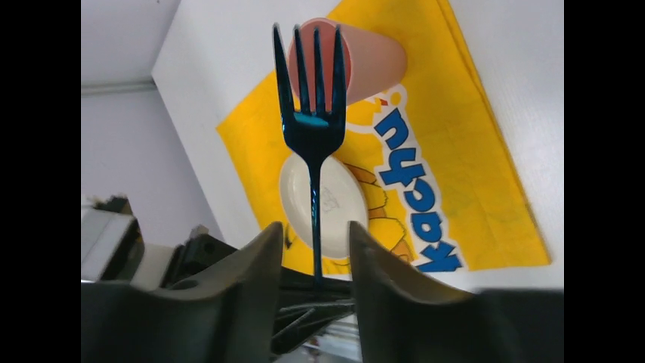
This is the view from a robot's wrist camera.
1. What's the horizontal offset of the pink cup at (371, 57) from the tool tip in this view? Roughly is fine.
Close to 5 centimetres right.
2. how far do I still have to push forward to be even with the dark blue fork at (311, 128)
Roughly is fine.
The dark blue fork at (311, 128): 3 centimetres.
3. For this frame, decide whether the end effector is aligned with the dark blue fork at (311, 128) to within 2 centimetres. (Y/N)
N
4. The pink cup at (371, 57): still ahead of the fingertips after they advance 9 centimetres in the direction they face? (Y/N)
Y
